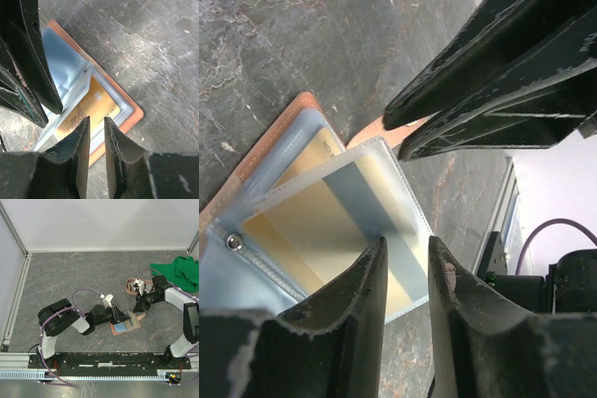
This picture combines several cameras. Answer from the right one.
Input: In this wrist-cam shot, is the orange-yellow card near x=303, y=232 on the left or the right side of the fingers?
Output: That's left.
